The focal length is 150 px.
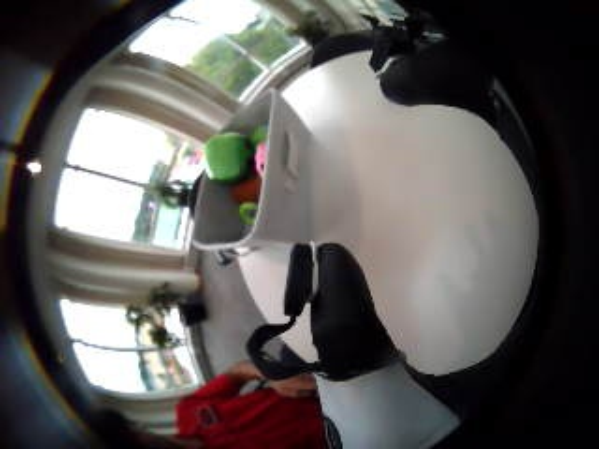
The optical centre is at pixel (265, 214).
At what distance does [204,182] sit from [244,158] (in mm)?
120

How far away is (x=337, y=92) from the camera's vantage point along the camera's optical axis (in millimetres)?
297

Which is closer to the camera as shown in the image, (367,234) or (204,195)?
(367,234)

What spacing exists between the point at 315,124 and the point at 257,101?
0.16 meters

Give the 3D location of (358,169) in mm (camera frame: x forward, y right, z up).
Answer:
(237, 174, 87)

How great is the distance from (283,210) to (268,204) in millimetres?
35

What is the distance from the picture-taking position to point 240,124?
35.5 cm

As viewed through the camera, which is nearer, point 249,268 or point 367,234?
point 367,234

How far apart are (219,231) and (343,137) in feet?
1.21

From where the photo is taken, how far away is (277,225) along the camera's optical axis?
0.669ft

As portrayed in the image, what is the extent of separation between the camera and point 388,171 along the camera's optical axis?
0.20 m

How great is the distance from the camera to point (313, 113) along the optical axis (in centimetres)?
34.8

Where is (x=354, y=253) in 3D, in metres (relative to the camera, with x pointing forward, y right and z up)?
(0.216, 0.149, -0.065)

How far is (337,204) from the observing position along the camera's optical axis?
0.25 meters

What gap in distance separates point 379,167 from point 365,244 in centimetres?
13.9

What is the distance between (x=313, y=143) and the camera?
322mm

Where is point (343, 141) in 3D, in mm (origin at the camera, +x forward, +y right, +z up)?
(268, 167, 161)

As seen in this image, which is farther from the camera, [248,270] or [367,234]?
[248,270]

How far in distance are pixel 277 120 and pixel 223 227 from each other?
28.1 centimetres

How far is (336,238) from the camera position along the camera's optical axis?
24.4cm

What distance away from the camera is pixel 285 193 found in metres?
0.23
